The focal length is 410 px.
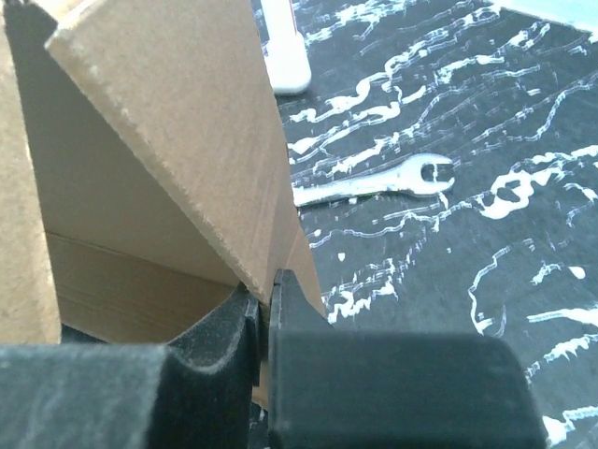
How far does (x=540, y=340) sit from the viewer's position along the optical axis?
0.639 feet

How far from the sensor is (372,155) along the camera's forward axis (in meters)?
0.31

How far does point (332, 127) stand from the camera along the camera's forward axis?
0.34 meters

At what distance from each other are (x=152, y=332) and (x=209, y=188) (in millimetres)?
142

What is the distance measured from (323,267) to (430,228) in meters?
0.07

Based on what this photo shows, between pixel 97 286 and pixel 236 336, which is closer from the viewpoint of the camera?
pixel 236 336

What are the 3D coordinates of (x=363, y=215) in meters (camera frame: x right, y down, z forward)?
(0.043, -0.006, 0.274)

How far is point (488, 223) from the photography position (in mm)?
245

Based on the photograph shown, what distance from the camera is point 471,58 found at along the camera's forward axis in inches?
14.15

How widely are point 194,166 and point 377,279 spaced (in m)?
0.17

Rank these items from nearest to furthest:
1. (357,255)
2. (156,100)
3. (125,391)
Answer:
(125,391) → (156,100) → (357,255)

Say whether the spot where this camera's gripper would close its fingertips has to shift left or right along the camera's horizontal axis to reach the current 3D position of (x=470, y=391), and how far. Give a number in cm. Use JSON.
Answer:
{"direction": "right", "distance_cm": 2.4}

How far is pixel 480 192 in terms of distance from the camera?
0.26 metres

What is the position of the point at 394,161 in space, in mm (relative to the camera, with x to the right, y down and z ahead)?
(70, -46, 299)

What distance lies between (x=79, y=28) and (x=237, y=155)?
2.04 inches

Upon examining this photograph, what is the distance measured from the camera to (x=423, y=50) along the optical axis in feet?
1.27

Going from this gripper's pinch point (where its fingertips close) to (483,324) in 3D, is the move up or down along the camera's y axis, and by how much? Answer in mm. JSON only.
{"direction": "down", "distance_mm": 32}

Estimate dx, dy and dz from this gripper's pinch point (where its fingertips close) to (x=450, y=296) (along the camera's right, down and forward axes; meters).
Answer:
(0.093, 0.020, 0.072)

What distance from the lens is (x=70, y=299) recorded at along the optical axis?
22.4cm

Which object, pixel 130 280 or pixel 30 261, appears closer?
pixel 30 261

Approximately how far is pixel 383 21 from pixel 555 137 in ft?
0.82

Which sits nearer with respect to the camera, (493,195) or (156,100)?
(156,100)

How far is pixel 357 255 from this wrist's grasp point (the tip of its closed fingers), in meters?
0.12

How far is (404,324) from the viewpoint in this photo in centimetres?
21.7

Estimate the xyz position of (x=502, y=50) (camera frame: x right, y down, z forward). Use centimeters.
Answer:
(17.7, -15.1, 35.6)

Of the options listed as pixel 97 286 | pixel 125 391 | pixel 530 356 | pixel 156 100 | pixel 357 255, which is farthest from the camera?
pixel 357 255

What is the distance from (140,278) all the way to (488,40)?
360 mm
